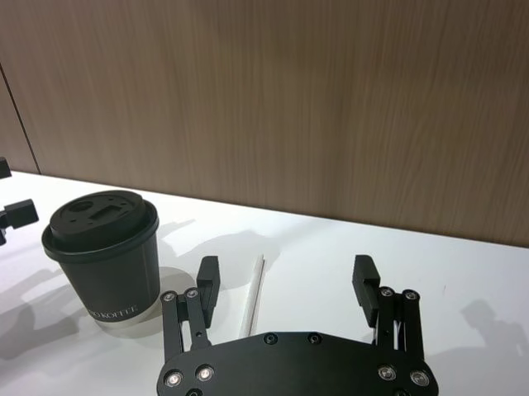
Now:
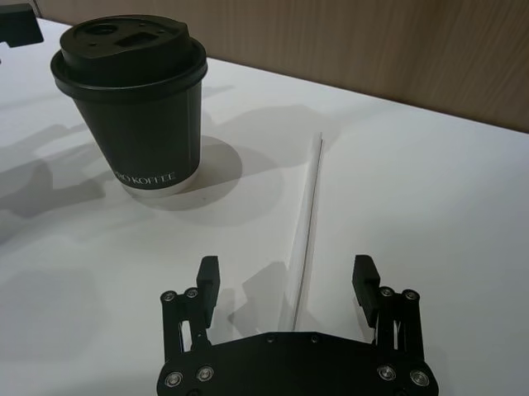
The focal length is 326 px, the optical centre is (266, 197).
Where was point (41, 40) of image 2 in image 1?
[37, 219]
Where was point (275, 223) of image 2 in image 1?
[222, 339]
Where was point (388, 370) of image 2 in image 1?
on the gripper
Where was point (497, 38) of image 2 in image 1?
[385, 170]
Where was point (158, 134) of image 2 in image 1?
[121, 279]
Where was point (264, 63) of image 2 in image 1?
[220, 197]
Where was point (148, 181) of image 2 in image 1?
[114, 315]
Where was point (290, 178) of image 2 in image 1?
[237, 297]
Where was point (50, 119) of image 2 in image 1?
[38, 264]
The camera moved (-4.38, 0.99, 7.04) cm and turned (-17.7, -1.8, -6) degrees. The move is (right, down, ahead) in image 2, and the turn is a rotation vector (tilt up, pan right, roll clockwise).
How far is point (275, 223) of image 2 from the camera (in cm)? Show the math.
In image 1: (222, 339)
Lens distortion: small
Corrected for the turn = (222, 339) rotated by (17.7, 1.8, 6) degrees = (227, 226)
Shift in x = 227 - 275 = -48 px
Pixels from centre = 227 - 266 = -39 px
Depth = (focal length * move right - pixels from centre * move ahead) / shift = (326 * (-4.38) - (-39) * 7.04) / (-48) = (-1427.88 - (-274.56)) / (-48) = -1153.32 / (-48) = 24.0 cm
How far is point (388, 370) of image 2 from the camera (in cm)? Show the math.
In image 1: it moves with the camera, so can't triangulate
Depth by eye ~ 10.2 cm
